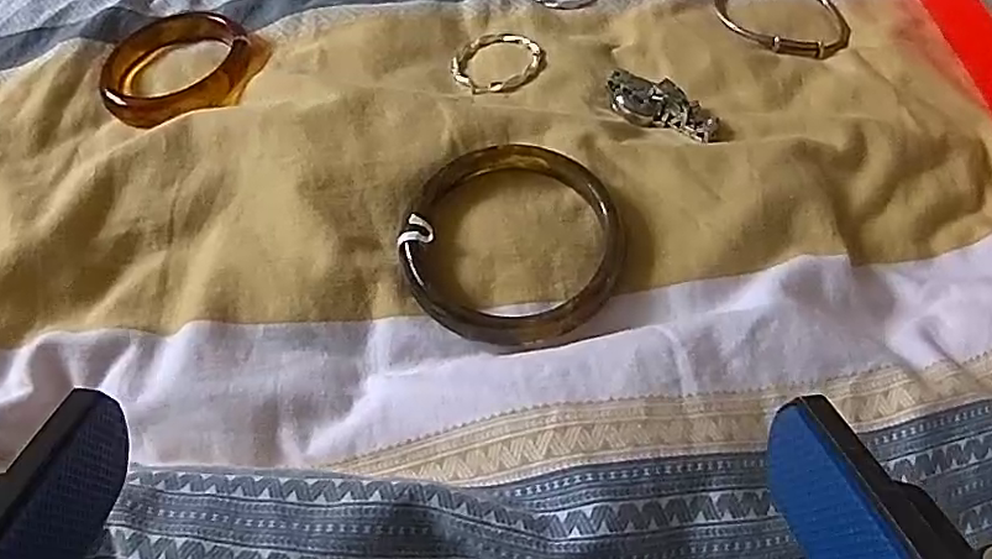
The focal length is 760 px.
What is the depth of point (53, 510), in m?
0.080
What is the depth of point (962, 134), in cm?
29.0
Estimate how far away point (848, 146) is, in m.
0.279
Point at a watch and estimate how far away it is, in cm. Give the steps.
Position in the image: (659, 103)
Opposite edges: (607, 90), (720, 120)
Size in the image = √((720 − 607)² + (120 − 90)²) = 117 px
Real size ≈ 4.9 cm
Distance = focal length × real size ÷ size in the image = 760 × 4.9 ÷ 117 = 31.8 cm
